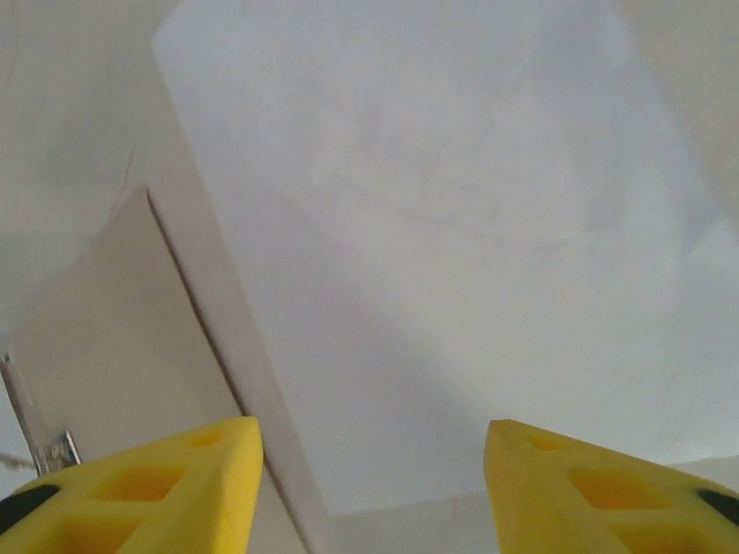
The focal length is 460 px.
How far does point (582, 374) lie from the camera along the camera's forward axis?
0.167 m

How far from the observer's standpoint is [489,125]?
17.4 centimetres

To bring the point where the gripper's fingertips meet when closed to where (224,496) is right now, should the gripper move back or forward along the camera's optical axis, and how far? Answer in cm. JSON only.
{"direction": "back", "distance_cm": 2.1}

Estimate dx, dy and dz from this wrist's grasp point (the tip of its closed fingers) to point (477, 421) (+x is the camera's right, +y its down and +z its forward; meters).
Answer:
(0.045, 0.027, 0.096)

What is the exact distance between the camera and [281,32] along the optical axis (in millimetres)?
219

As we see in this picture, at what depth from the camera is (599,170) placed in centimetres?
15.7

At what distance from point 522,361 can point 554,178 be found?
0.232ft

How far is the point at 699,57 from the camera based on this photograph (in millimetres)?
140

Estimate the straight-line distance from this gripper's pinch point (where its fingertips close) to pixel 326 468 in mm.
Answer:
156

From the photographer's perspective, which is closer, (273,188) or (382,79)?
(382,79)

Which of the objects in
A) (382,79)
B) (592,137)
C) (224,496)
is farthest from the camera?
(382,79)

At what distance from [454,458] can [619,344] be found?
8.4 cm

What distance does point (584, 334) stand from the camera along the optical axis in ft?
0.541

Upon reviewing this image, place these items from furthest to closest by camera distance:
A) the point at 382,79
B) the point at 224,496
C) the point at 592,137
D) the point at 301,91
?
the point at 301,91 → the point at 382,79 → the point at 592,137 → the point at 224,496

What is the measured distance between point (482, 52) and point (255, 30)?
0.396 ft

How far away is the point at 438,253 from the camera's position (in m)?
0.191

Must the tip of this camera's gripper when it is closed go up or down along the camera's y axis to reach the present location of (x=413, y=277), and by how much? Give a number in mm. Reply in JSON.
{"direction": "up", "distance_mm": 33}

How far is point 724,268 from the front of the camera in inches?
5.59

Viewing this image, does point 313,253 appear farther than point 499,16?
Yes

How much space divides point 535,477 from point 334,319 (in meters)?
0.159

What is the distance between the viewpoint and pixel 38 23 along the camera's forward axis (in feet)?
1.087

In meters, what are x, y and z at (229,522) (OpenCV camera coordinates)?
(-0.023, 0.041, 0.075)

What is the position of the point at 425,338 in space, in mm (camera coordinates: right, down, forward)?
(25, 27, 198)

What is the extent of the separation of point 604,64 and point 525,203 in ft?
0.172

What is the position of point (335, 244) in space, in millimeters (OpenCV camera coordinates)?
(-15, -16, 216)

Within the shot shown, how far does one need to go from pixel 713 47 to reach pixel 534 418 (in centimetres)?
13.8

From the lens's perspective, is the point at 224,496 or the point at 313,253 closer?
the point at 224,496
